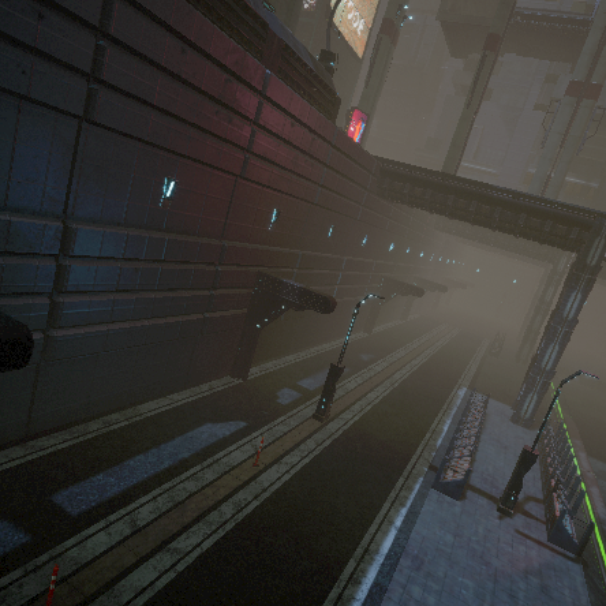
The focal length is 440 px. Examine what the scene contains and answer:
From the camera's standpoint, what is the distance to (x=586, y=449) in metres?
26.5

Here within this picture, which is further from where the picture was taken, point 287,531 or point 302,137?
point 302,137

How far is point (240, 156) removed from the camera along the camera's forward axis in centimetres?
1523

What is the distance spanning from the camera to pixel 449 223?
4380 cm

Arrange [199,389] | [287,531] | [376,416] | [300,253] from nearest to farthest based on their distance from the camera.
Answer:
[287,531]
[199,389]
[376,416]
[300,253]

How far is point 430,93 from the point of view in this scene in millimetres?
60486

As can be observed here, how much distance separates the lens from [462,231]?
43.5m

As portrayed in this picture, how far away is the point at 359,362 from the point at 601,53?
27310mm

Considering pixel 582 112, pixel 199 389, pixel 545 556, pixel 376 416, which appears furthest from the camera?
pixel 582 112

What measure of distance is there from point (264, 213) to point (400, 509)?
12.0 metres

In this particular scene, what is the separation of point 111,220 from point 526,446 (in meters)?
14.8

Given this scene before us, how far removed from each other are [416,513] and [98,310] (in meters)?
11.2

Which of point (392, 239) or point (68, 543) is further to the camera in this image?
point (392, 239)

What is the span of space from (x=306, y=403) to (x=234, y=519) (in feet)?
27.2

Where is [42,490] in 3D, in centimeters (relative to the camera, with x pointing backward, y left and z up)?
(-1043, 600, -437)

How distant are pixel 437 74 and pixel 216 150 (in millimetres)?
57004

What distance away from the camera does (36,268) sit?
413 inches

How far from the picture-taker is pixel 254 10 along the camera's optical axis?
14368 mm

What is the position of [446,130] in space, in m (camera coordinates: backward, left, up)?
(-50.20, -16.83, 19.95)

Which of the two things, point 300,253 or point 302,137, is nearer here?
point 302,137

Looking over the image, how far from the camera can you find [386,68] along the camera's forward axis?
3274 centimetres

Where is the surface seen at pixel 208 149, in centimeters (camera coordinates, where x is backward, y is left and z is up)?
(-1382, 287, 471)

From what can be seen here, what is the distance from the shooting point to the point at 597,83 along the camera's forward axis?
97.6 feet
